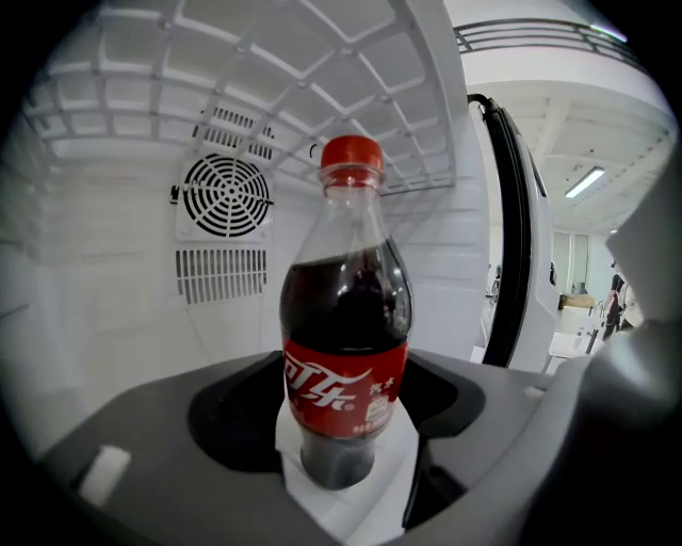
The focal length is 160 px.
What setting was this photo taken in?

It was taken in or at the opening of a white, fridge-like compartment in a bright indoor room.

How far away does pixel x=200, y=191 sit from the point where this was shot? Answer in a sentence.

The photo places pixel x=200, y=191 at a depth of 0.098m.

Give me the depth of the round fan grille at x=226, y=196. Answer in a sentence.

Seen from the camera, the round fan grille at x=226, y=196 lies at a depth of 0.114m.

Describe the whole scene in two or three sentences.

A partly filled plastic bottle of dark cola with a red cap and red label is held by a gripper in the middle of the view. Behind it is a white fridge-like interior with a grid shelf overhead and a round fan grille on the back wall. On the right, past the open door, a bright white room with a railing and ceiling lights can be seen.

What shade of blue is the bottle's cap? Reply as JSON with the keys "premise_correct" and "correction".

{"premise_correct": false, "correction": "The bottle's cap is red, not blue."}

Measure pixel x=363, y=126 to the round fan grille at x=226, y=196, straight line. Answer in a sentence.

Going straight from pixel x=363, y=126 to the round fan grille at x=226, y=196 covers 0.215m.

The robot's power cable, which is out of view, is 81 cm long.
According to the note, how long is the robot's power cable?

81 cm

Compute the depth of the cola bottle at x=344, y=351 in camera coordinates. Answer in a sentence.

In this image, the depth of the cola bottle at x=344, y=351 is roughly 0.050m.

